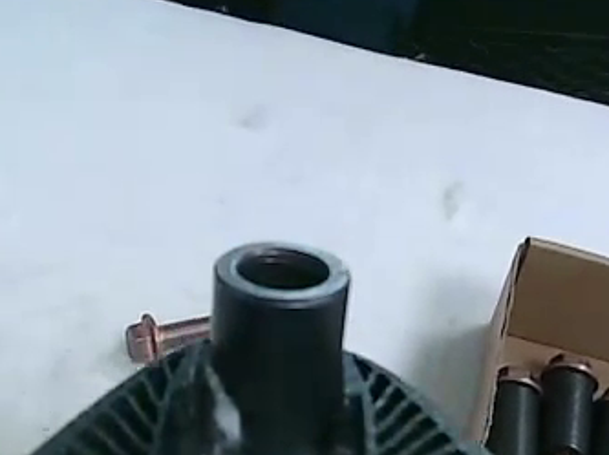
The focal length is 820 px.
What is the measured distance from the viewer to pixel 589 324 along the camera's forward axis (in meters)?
0.316

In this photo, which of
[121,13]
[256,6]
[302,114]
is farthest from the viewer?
[256,6]

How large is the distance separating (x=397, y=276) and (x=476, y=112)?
144 millimetres

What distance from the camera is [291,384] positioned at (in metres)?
0.120

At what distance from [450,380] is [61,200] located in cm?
19.0

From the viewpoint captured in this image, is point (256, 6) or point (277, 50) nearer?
point (277, 50)

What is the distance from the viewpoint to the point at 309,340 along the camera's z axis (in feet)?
0.387

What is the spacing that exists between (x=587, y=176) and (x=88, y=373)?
265 millimetres

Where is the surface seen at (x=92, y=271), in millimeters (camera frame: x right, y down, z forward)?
(-88, 18, 342)

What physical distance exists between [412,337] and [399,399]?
8.38 inches

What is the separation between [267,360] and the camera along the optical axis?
11.8cm

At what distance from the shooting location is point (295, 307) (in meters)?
0.115

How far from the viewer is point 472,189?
0.406 metres

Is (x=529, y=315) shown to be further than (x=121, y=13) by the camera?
No

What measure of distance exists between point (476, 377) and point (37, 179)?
0.711ft

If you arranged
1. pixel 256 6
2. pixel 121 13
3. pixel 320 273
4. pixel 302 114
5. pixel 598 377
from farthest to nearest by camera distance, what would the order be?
1. pixel 256 6
2. pixel 121 13
3. pixel 302 114
4. pixel 598 377
5. pixel 320 273

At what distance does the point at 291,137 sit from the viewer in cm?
42.4

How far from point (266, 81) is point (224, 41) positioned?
4.8 cm

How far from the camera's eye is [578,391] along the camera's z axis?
0.293 metres

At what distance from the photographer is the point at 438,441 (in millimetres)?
108

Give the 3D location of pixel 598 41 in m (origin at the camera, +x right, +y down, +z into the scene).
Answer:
(0.242, -0.153, 0.683)

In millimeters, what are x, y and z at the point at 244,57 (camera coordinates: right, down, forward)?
(-35, -99, 481)

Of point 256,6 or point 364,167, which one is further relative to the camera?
point 256,6
